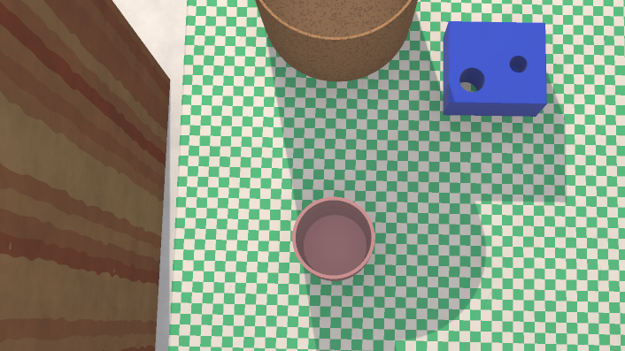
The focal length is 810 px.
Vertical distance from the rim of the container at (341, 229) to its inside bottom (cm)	7.3 cm
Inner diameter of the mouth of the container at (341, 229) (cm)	6.2 cm
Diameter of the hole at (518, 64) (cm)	1.6 cm
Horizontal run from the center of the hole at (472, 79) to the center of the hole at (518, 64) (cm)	4.3 cm
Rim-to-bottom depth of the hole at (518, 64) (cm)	2.9 cm
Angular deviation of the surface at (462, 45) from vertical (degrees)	90 degrees
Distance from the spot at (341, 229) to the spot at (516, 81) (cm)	20.3 cm
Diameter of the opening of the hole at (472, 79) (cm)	2.2 cm
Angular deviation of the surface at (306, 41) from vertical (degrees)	0 degrees
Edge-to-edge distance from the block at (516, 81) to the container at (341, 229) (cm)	12.4 cm
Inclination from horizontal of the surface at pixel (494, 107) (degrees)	89 degrees
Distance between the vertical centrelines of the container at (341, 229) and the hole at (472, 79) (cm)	18.7 cm
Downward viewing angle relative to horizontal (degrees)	79 degrees
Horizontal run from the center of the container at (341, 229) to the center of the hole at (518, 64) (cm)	22.5 cm
